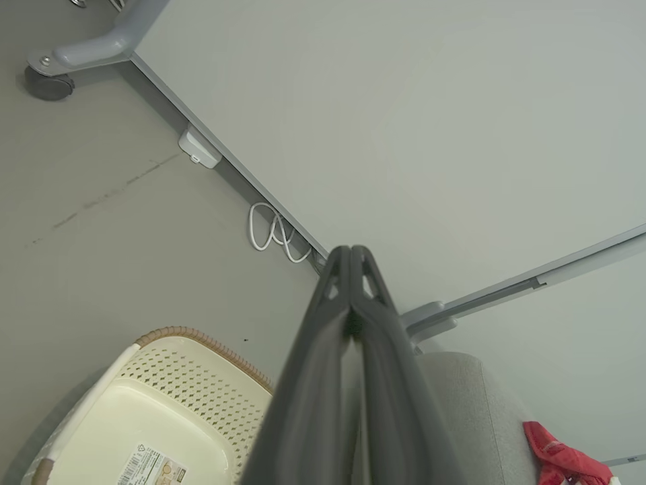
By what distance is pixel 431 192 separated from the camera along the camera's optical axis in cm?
71.3

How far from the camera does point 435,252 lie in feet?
2.646

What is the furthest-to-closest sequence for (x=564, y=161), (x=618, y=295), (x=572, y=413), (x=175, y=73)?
(x=572, y=413) → (x=618, y=295) → (x=175, y=73) → (x=564, y=161)

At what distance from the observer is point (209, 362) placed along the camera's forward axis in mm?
445

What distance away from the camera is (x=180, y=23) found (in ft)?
2.032

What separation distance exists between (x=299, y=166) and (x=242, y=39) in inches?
10.45

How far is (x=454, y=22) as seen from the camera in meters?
0.520

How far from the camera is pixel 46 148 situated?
54.3cm

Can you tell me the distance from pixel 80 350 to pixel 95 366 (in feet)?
0.091

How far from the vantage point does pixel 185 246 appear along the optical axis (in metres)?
0.656

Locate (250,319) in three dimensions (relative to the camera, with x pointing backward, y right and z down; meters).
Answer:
(-0.691, -0.145, 0.157)

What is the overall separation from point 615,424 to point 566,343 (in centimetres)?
51.2

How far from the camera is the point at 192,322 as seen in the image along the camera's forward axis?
0.595m

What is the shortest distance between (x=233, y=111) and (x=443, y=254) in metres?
0.589

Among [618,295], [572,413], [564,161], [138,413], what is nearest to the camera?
[138,413]

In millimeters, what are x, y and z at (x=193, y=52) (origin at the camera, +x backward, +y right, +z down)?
(-647, -251, -369)

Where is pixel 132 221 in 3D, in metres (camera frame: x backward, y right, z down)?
(-0.599, -0.327, -0.036)

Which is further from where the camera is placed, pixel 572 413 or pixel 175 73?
pixel 572 413

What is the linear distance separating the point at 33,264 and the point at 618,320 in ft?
4.076

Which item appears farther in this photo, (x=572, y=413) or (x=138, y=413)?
(x=572, y=413)

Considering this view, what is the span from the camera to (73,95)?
2.022 feet

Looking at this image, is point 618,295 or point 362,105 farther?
point 618,295

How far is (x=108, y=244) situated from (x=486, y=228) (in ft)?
2.458
